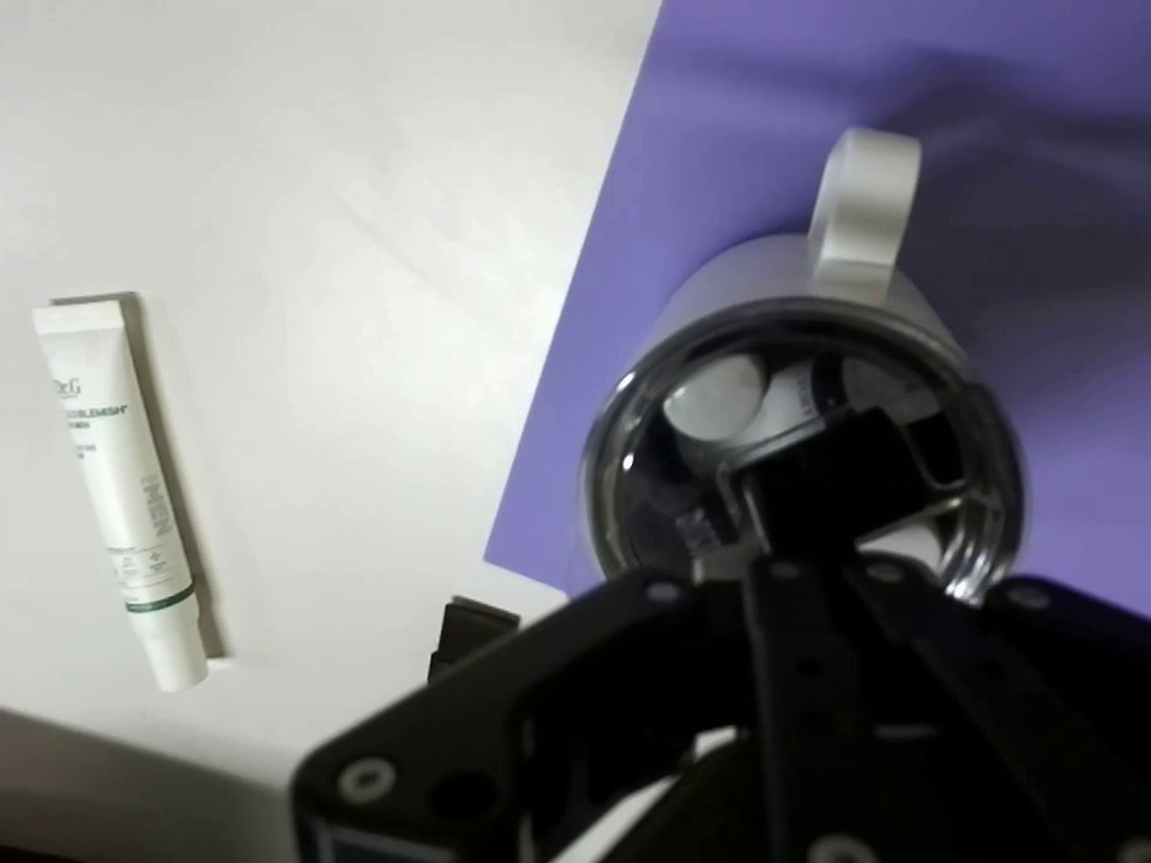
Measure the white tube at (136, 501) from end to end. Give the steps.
Physical size ≈ 14.1 cm
Endpoints: (74, 305), (194, 683)
Size in the image = √((194 - 74)² + (683 - 305)²) = 397 px
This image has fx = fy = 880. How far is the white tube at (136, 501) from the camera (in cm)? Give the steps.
Distance = focal length × physical size / size in the image = 880 × 14.1 / 397 = 31.3 cm
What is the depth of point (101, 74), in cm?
26.7
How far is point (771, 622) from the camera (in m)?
0.110
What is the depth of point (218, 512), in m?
0.317
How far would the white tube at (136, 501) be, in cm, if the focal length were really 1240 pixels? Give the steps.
Distance = focal length × physical size / size in the image = 1240 × 14.1 / 397 = 44.0 cm
